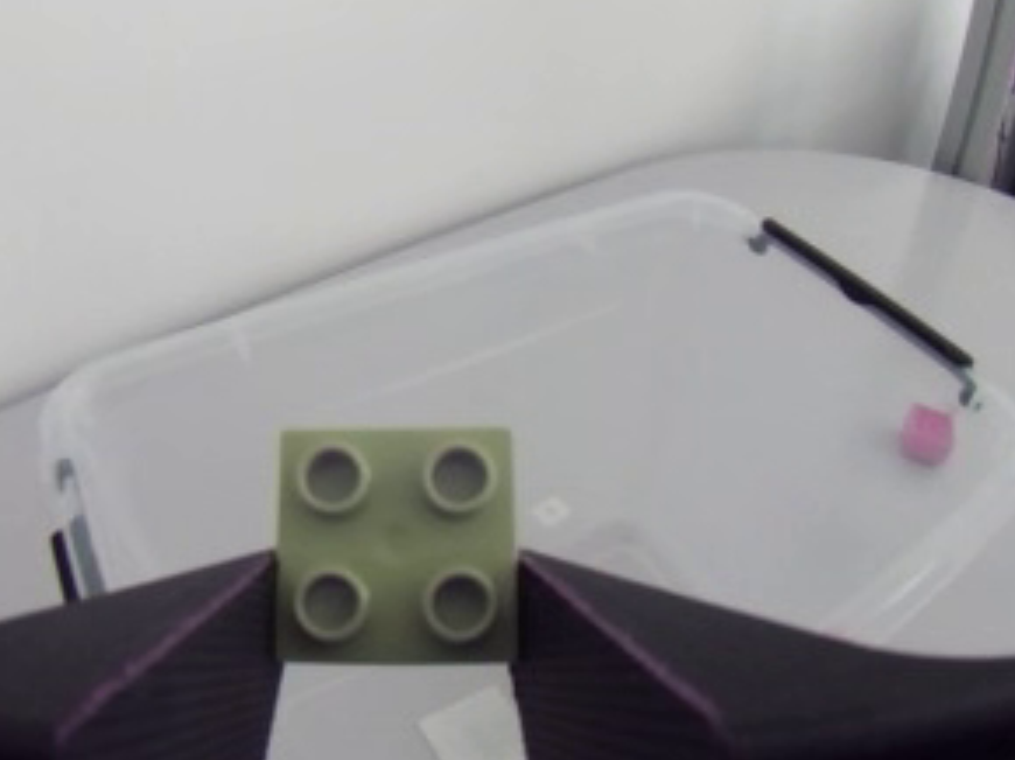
Looking at the lime brick, how wide is it (centimeters)? Format: JSON
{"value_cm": 3.0}
what is distance between the container near (152, 397) and the lime brick near (397, 537)
Give it in centimeters. Format: JSON
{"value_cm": 16.7}
